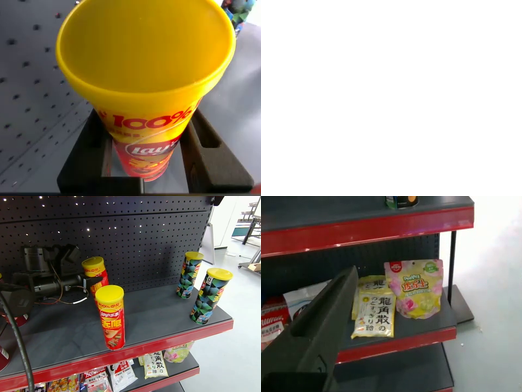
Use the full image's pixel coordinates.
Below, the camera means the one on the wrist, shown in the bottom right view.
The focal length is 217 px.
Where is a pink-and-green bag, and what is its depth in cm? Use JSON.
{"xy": [414, 287], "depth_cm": 66.8}
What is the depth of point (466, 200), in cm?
41.3
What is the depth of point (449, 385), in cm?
97.3
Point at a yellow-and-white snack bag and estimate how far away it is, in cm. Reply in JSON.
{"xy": [373, 308], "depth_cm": 73.5}
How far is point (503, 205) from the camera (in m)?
2.450
